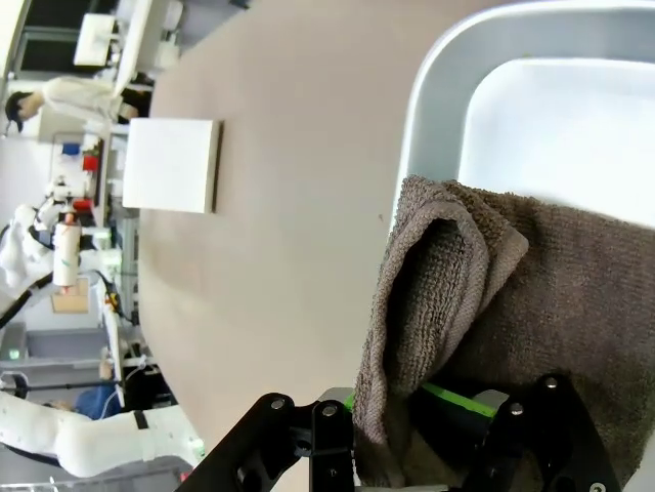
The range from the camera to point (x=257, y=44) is 329 millimeters.
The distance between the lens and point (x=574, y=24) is 98 millimeters.
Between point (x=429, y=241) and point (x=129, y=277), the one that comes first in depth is point (x=429, y=241).
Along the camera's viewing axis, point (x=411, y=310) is 109 millimeters out.
